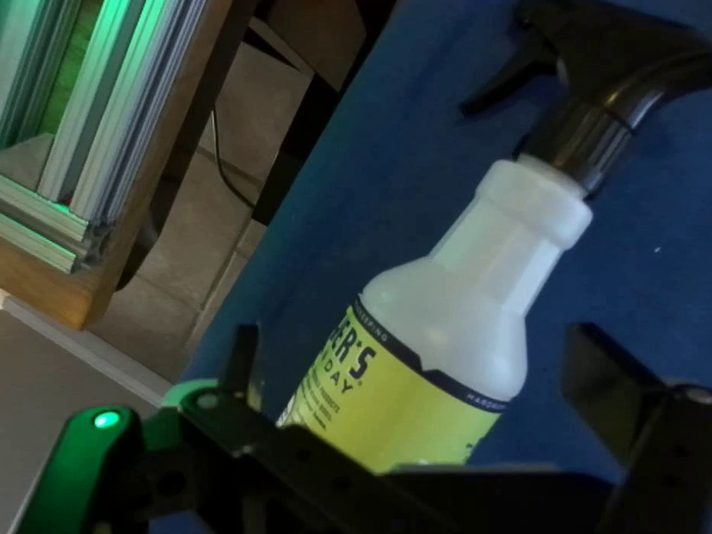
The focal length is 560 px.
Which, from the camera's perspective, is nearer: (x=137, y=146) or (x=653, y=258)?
(x=653, y=258)

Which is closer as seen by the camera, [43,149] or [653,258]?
[653,258]

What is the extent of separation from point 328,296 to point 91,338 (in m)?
1.03

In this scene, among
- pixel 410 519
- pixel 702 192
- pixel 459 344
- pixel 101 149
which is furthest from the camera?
pixel 101 149

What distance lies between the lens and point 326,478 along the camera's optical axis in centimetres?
8.5

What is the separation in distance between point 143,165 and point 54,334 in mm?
865

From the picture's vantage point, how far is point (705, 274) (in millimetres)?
234

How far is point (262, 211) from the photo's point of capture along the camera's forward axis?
3.469ft

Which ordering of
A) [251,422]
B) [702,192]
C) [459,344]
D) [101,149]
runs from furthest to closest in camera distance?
[101,149] > [702,192] > [459,344] > [251,422]

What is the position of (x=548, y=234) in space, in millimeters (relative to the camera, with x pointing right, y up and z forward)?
(64, 11, 195)

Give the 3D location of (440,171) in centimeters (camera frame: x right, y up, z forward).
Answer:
(3.4, 4.0, 23.8)

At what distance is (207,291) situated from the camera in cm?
113.3

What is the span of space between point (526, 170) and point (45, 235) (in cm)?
28.3

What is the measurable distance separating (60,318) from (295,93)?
0.76 metres

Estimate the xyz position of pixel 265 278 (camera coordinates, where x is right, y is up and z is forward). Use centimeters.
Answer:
(-4.2, -0.5, 25.7)

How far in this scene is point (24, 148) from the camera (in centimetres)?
32.2

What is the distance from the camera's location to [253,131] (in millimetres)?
1065

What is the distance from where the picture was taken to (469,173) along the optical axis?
0.778 feet

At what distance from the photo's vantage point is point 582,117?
19.5 centimetres

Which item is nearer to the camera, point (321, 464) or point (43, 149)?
point (321, 464)

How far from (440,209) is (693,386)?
13.1 centimetres

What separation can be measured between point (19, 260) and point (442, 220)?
0.970 ft

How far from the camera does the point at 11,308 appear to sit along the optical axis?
1055 mm
